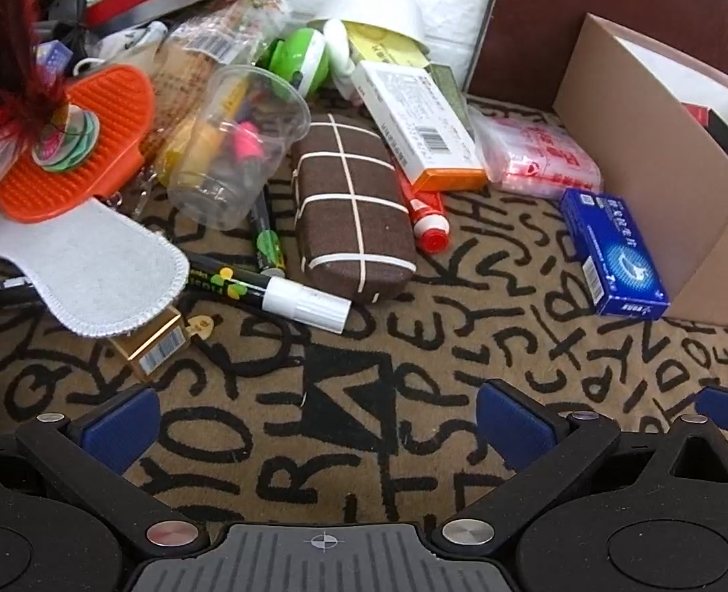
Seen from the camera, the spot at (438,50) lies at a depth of 48.0 centimeters.
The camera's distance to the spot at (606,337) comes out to 29.4 centimeters.
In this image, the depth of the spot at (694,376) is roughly 28.6 centimeters.
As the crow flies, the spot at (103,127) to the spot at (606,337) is 32.8 centimeters.
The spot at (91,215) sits 22.5 centimeters from the camera.
